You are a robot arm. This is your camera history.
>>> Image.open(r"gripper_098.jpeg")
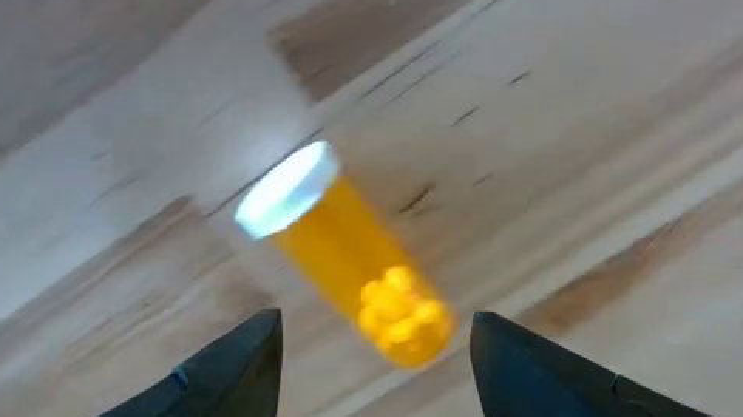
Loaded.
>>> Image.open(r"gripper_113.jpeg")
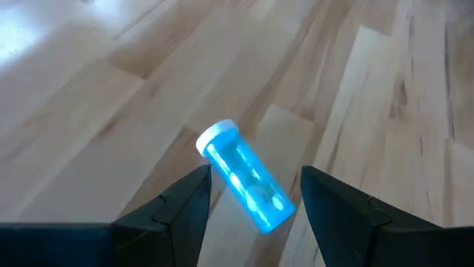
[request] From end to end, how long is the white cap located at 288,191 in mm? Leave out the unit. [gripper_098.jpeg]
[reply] 31
